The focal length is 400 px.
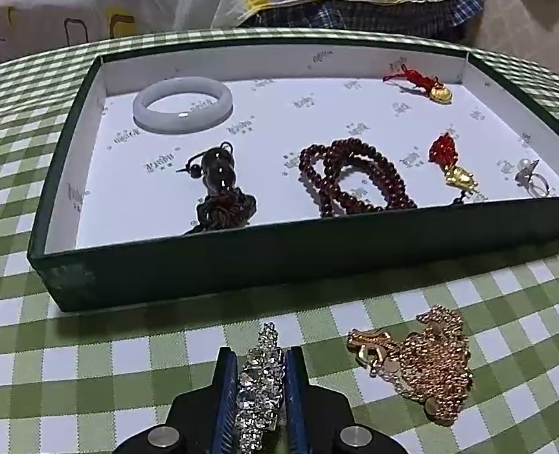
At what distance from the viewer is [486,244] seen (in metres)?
0.18

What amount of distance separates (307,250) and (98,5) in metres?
0.71

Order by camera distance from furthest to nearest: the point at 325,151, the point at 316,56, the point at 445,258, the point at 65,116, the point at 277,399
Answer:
the point at 316,56 > the point at 65,116 > the point at 325,151 > the point at 445,258 > the point at 277,399

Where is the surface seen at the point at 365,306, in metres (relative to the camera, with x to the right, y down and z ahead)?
(0.036, 0.032, 0.159)

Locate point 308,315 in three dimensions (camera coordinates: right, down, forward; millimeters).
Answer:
(12, 35, 154)

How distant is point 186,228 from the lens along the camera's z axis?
0.597ft

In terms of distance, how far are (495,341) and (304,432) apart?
0.367ft

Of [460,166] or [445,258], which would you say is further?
[460,166]

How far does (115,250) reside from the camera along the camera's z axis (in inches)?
4.97

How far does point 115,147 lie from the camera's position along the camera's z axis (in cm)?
22.9

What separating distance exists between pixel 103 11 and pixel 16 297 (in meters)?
0.67

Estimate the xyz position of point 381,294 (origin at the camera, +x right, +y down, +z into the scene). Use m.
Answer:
(0.044, 0.028, 0.164)

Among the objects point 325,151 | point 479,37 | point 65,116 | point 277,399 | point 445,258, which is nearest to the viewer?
point 277,399

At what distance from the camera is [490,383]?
0.14 m

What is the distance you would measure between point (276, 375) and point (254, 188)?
108 millimetres

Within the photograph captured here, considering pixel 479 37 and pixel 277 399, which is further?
pixel 479 37

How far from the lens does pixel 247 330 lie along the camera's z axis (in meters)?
0.15

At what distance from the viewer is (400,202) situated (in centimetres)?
19.7

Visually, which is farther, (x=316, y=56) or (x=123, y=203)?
(x=316, y=56)

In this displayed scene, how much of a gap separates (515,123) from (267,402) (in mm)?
304

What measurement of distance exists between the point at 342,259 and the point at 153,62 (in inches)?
8.65

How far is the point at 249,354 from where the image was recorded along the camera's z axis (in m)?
0.13

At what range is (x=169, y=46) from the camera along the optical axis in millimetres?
276
